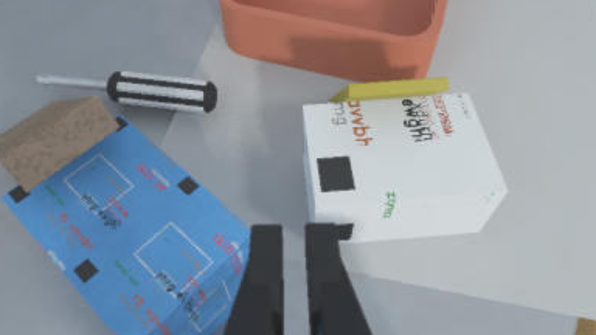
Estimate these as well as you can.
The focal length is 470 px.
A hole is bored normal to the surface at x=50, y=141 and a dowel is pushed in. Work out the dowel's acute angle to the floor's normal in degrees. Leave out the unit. 52
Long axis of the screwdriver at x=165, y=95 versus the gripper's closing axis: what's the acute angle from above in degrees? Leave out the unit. 11
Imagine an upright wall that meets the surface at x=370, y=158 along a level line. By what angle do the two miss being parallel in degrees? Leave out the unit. 90
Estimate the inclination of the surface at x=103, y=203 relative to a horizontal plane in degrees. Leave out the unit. 0
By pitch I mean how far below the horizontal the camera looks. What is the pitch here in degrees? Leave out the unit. 57
